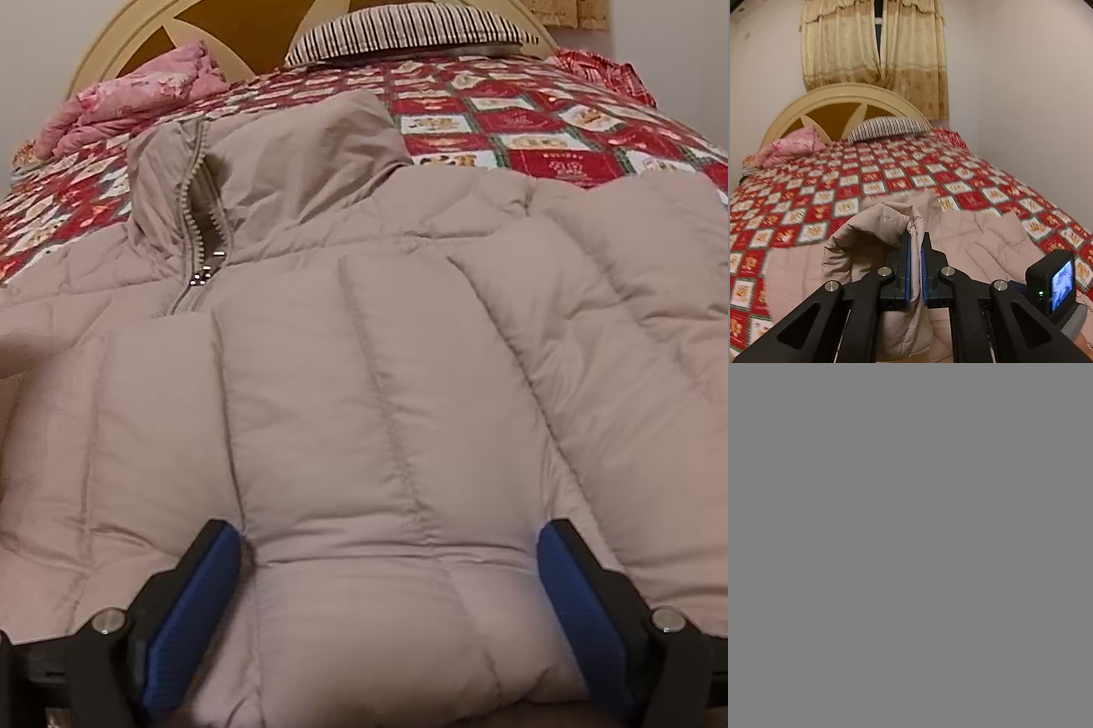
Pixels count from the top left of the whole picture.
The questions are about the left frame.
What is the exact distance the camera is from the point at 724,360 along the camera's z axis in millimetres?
109

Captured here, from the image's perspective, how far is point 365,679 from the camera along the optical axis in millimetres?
76

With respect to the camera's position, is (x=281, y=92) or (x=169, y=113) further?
(x=169, y=113)

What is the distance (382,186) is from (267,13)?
146.0cm

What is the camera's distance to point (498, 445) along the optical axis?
11.4cm

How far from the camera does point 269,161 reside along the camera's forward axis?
247mm

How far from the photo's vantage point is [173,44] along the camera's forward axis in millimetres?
1251

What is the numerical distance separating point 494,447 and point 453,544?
29 mm

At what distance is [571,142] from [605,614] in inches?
17.01

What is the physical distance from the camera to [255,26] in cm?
122.6

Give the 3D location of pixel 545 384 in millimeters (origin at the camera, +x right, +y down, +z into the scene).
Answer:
(52, 5, 126)

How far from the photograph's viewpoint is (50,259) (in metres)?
0.286

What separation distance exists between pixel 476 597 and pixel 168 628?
0.207ft

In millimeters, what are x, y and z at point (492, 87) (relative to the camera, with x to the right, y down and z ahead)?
(187, -425, 598)

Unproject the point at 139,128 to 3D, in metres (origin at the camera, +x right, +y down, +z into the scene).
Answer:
(-0.555, -0.592, 0.946)

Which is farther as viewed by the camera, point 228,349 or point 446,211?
point 446,211

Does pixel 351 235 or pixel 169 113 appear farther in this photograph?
pixel 169 113

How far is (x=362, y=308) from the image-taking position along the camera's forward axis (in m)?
0.146

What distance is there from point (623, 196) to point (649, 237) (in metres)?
0.024

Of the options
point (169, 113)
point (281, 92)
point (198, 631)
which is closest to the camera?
point (198, 631)

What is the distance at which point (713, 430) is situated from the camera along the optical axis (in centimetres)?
9.6

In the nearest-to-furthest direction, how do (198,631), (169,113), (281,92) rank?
(198,631), (281,92), (169,113)

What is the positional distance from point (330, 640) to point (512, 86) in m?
0.708
